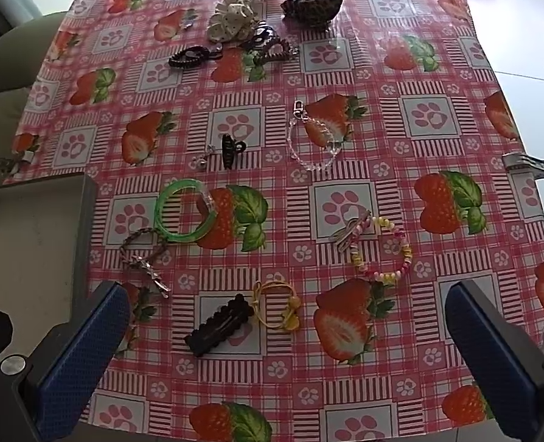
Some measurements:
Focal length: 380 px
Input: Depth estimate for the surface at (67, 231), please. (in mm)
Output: 445 millimetres.
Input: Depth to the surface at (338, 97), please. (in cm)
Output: 47.2 centimetres.
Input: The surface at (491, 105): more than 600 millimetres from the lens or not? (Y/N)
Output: N.
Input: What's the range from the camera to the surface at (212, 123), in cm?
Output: 48.3 centimetres.
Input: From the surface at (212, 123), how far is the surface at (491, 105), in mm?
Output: 390 millimetres.
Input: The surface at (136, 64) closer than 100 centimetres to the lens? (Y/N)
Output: Y.
